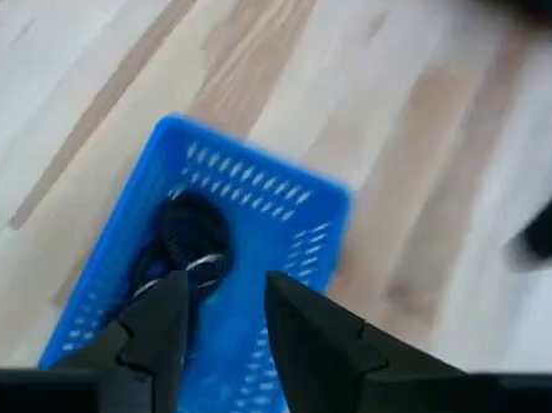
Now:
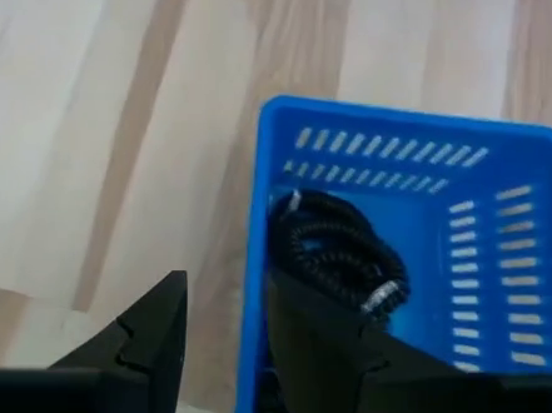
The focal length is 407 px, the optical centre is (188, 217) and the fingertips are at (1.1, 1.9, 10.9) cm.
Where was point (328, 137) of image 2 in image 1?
[207, 154]
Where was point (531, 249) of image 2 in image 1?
[315, 265]
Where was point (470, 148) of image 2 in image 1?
[300, 188]
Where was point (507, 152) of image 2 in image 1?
[320, 195]
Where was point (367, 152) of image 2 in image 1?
[236, 173]
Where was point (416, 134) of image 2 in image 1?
[264, 167]
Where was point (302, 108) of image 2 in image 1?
[188, 126]
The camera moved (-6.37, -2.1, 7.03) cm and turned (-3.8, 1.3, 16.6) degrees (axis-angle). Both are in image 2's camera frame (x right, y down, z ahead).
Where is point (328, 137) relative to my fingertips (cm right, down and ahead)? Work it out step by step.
Same point in image 1: (207, 154)
Lens distortion: small
Corrected for the turn = (207, 154) rotated by (3.8, -1.3, -16.6) degrees = (175, 125)
Shift in x = 175 - 328 = -153 px
Pixels from centre = 175 - 188 = -13 px
Depth = (focal length · move right - pixels from centre · move ahead) / shift = (407 · (-6.37) - (-13) · 7.03) / (-153) = (-2592.59 - (-91.39)) / (-153) = -2501.2 / (-153) = 16.3 cm
Right of the camera = (x - centre x) · depth / focal length = (328 - 188) · 16.3 / 407 = 5.6 cm
Down from the camera = (y - centre y) · depth / focal length = (137 - 217) · 16.3 / 407 = -3.2 cm
Offset = (right, down, depth) - fingertips = (5.6, -3.2, 16.3) - (1.1, 1.9, 10.9) = (4.5, -5.1, 5.4) cm
If I closed now, would that point be between the fingertips? no
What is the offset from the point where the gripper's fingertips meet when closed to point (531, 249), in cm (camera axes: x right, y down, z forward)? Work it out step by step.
Same point in image 1: (315, 265)
Lens distortion: small
Corrected for the turn = (315, 265) rotated by (3.8, -1.3, -16.6) degrees = (309, 201)
Shift in x = 309 - 531 = -222 px
Pixels from centre = 309 - 188 = 121 px
Depth = (focal length · move right - pixels from centre · move ahead) / shift = (407 · (-6.37) - 121 · 7.03) / (-222) = (-2592.59 - 850.63) / (-222) = -3443.22 / (-222) = 15.5 cm
Right of the camera = (x - centre x) · depth / focal length = (531 - 188) · 15.5 / 407 = 13.1 cm
Down from the camera = (y - centre y) · depth / focal length = (249 - 217) · 15.5 / 407 = 1.2 cm
Offset = (right, down, depth) - fingertips = (13.1, 1.2, 15.5) - (1.1, 1.9, 10.9) = (12.0, -0.7, 4.6) cm
If I closed now, would that point be between the fingertips? no
